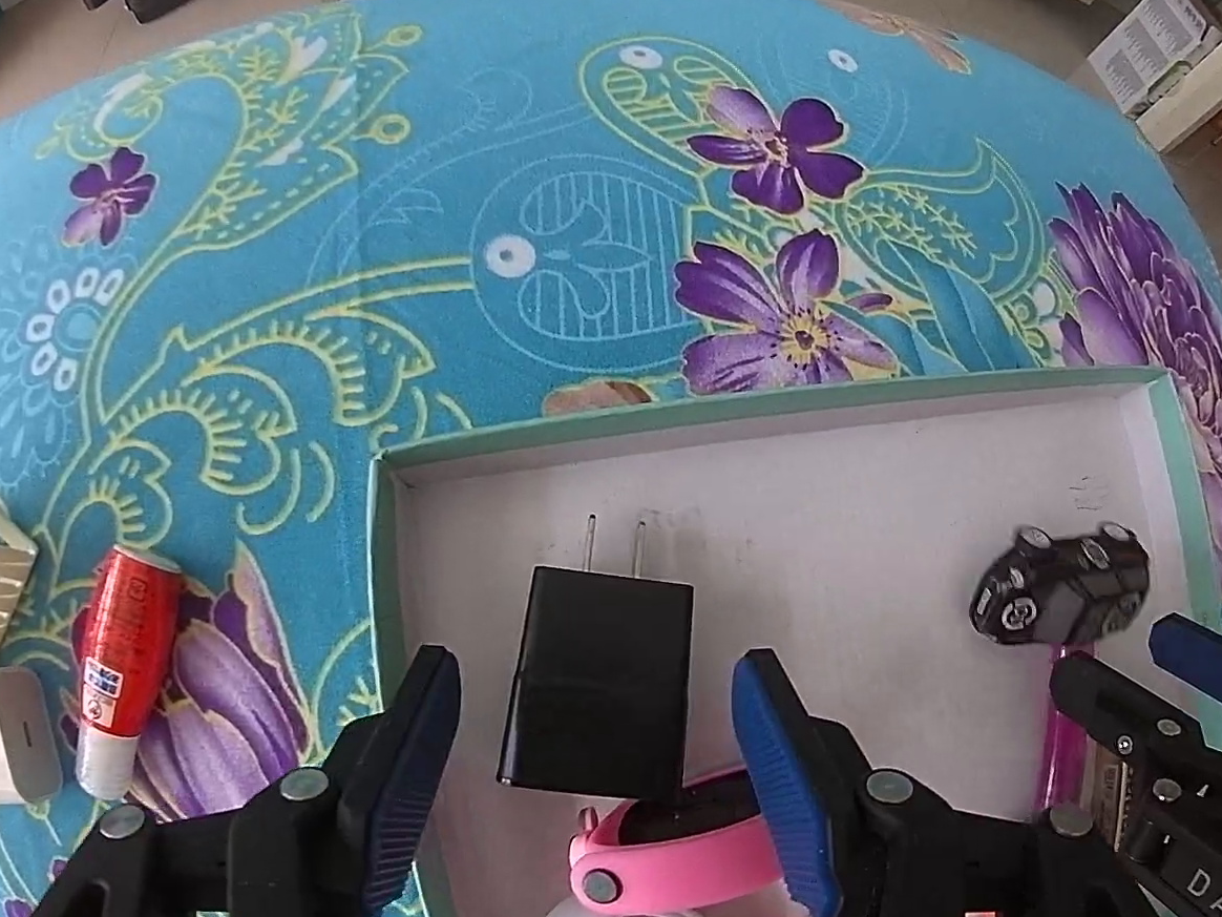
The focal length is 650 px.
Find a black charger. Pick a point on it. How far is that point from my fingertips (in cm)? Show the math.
Where the fingertips would meet: pixel (589, 659), depth ~ 13.1 cm
Black charger: pixel (598, 702), depth ~ 13.6 cm
Ahead = object depth - fingertip depth = 13.6 - 13.1 = 0.5 cm
Right of the fingertips ~ 0.2 cm
Down from the fingertips ~ 1.1 cm
Total distance = sqrt(ahead**2 + right**2 + down**2) = sqrt(0.5**2 + 0.2**2 + 1.1**2) = 1.2 cm
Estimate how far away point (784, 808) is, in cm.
8.5
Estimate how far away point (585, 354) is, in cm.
18.1
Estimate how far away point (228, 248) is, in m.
0.171
